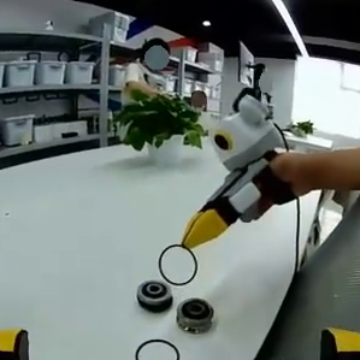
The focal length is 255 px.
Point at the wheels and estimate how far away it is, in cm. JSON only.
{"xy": [155, 295], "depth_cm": 28.7}
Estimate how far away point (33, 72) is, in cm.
164.8
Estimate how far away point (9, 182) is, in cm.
74.5
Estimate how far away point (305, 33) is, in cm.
358.1
